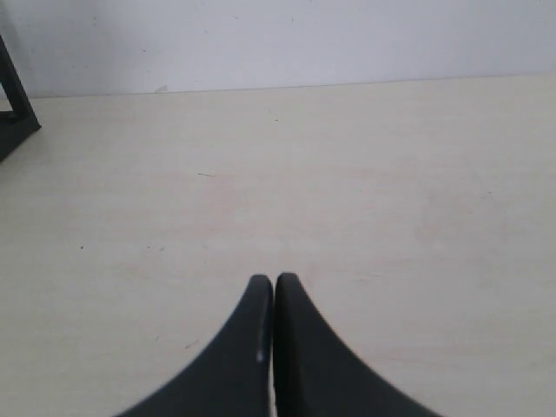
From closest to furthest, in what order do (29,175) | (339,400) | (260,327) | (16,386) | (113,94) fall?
1. (339,400)
2. (260,327)
3. (16,386)
4. (29,175)
5. (113,94)

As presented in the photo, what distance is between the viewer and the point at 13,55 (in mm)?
664

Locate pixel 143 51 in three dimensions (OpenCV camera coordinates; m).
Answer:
(-0.199, -0.210, 0.647)

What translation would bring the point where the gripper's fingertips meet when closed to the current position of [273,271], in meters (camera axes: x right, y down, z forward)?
(-0.002, 0.035, 0.238)

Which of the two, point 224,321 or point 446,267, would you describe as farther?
point 446,267

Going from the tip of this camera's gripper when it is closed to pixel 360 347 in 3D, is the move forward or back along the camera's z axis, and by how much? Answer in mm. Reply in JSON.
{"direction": "forward", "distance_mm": 176}

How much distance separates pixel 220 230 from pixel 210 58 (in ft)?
1.12

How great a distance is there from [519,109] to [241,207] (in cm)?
38.6

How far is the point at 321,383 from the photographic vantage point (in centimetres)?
6.8

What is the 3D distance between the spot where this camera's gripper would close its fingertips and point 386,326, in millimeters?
213

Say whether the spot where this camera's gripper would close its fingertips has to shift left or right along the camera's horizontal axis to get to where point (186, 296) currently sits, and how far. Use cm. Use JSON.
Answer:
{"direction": "left", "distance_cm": 7.2}

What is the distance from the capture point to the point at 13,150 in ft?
1.85

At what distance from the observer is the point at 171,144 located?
1.795ft

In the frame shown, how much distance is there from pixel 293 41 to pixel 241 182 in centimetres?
26.6

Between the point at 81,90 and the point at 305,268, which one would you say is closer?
the point at 305,268

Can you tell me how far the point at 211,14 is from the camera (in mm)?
606

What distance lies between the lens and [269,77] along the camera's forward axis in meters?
0.66

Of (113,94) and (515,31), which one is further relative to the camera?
(113,94)

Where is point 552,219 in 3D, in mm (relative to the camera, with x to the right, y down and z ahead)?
(245, 25, 385)

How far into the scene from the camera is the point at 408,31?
60.4 cm

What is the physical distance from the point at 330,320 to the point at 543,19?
529 millimetres

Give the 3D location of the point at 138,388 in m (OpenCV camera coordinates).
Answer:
(-0.091, 0.130, 0.284)

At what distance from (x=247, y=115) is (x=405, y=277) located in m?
0.34

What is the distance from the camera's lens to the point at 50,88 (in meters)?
0.69

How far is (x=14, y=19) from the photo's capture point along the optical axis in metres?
0.63

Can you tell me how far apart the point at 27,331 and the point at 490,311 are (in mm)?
345

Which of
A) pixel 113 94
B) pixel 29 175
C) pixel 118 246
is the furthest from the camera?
pixel 113 94
